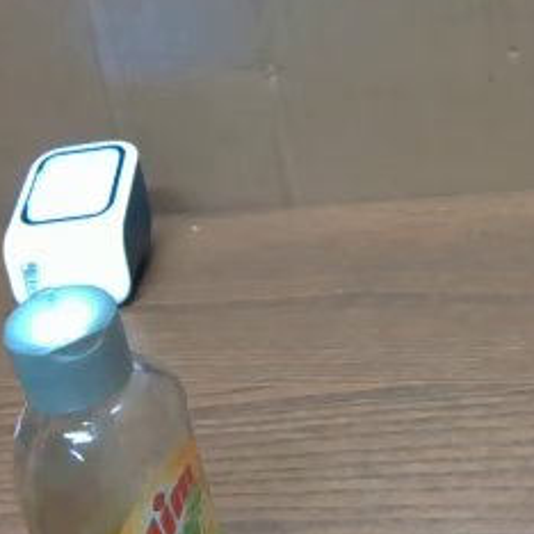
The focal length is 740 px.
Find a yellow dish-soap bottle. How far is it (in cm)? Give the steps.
Location: (110, 468)
Edge pixels: (21, 505), (196, 454)
Span in the image = sqrt((196 - 21)**2 + (505 - 454)**2) = 182 px
Physical span ~ 5.3 cm
Distance = focal length * physical span / span in the image = 740 * 5.3 / 182 = 21.5 cm
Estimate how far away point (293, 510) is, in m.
0.34
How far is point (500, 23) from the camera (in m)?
0.56
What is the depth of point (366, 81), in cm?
59.9
